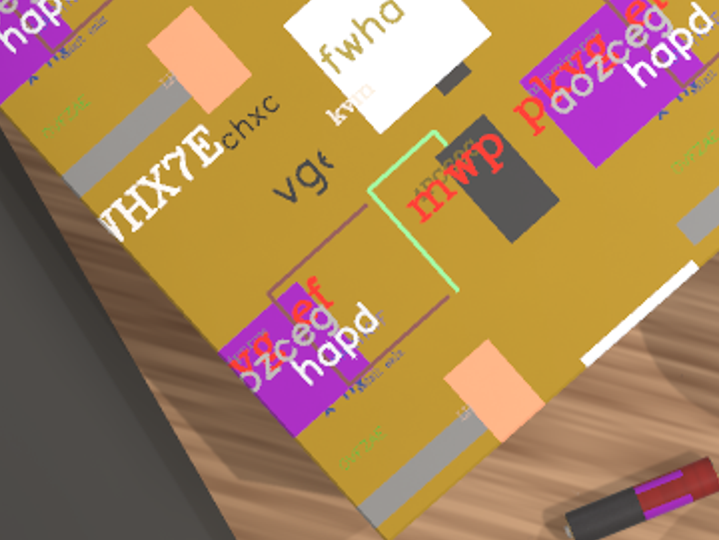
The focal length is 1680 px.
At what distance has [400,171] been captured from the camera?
0.420 metres

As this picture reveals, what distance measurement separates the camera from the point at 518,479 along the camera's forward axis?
1.569 ft

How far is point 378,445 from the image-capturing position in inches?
16.59

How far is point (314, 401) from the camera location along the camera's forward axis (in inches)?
16.62

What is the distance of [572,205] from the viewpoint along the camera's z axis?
41.7cm

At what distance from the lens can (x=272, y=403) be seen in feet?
1.388

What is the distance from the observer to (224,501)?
0.484 metres
